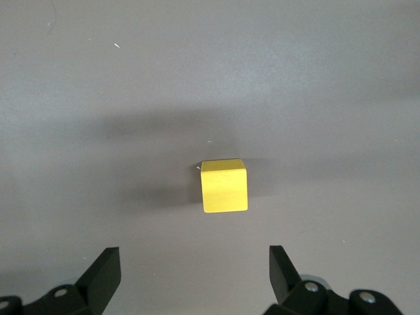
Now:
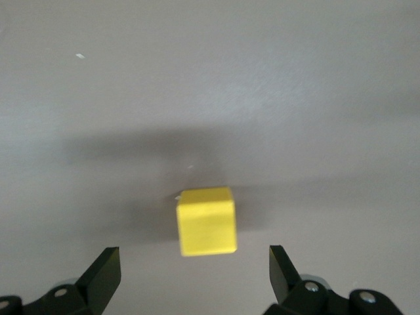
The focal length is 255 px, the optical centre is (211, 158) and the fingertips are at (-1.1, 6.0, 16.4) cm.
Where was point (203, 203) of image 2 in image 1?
[221, 171]
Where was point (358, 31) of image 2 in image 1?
[356, 25]
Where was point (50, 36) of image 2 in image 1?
[91, 28]
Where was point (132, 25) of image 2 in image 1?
[161, 18]
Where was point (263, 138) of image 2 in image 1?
[271, 118]
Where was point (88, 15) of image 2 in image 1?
[123, 9]
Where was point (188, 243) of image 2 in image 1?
[208, 203]
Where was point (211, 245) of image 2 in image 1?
[227, 205]
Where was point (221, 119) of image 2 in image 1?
[236, 101]
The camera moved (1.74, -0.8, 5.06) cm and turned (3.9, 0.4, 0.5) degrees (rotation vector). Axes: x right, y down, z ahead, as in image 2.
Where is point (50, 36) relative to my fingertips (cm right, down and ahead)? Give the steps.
In image 1: (91, 28)
Lens distortion: small
Corrected for the turn = (91, 28) rotated by (-3.9, -0.4, -0.5) degrees = (92, 50)
Parallax in x = 92 − 50 = 42 px
Pixels from centre = 92 − 211 = -119 px
Depth = (focal length × move right − pixels from centre × move ahead) / parallax = (255 × 1.74 − (-119) × 5.06) / 42 = (443.7 − (-602.14)) / 42 = 1045.84 / 42 = 24.9 cm
Right of the camera ≈ -15.9 cm
Down from the camera ≈ -12.1 cm
Offset = (right, down, depth) − fingertips = (-15.9, -12.1, 24.9) − (-1.1, 6.0, 16.4) = (-14.8, -18.1, 8.5) cm
Between the fingers? no
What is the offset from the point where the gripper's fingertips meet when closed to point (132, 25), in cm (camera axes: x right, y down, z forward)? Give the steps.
In image 1: (161, 18)
Lens distortion: small
Corrected for the turn = (161, 18) rotated by (-3.9, -0.4, -0.5) degrees = (160, 40)
Parallax in x = 160 − 132 = 28 px
Pixels from centre = 160 − 211 = -51 px
Depth = (focal length × move right − pixels from centre × move ahead) / parallax = (255 × 1.74 − (-51) × 5.06) / 28 = (443.7 − (-258.06)) / 28 = 701.76 / 28 = 25.1 cm
Right of the camera ≈ -7.8 cm
Down from the camera ≈ -13.3 cm
Offset = (right, down, depth) − fingertips = (-7.8, -13.3, 25.1) − (-1.1, 6.0, 16.4) = (-6.7, -19.3, 8.7) cm
Between the fingers? no
